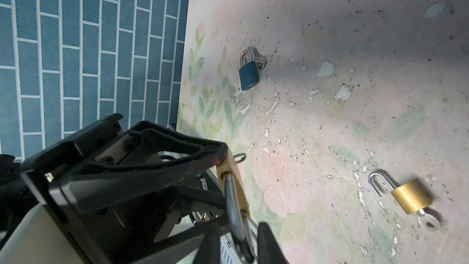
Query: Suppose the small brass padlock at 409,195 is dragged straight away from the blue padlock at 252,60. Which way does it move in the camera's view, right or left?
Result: Right.
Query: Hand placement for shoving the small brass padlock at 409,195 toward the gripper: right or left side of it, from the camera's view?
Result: Right.
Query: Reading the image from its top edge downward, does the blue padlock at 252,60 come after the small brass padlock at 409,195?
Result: No.
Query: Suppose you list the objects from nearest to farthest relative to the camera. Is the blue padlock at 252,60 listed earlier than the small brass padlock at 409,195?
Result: No.
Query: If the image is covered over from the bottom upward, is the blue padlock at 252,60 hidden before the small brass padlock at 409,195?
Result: No.
